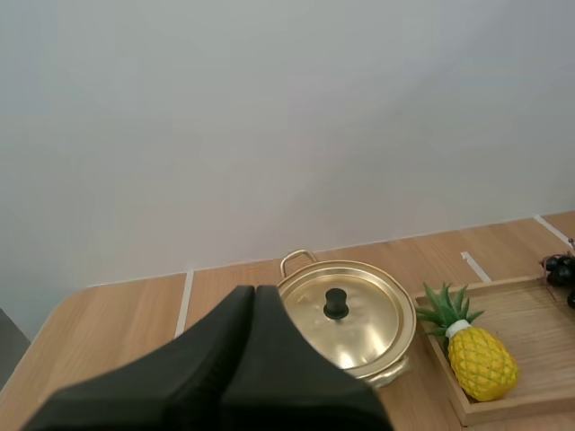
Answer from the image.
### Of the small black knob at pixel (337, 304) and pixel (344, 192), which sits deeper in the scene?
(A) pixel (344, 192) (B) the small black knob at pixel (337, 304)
A

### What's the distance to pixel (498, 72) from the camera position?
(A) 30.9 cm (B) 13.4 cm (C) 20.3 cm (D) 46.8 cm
D

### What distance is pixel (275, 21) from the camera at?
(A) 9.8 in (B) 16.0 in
B

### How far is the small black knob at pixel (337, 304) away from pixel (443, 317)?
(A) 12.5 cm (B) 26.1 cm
A

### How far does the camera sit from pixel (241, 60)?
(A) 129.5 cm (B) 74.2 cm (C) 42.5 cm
C

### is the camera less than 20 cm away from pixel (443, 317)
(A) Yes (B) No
B

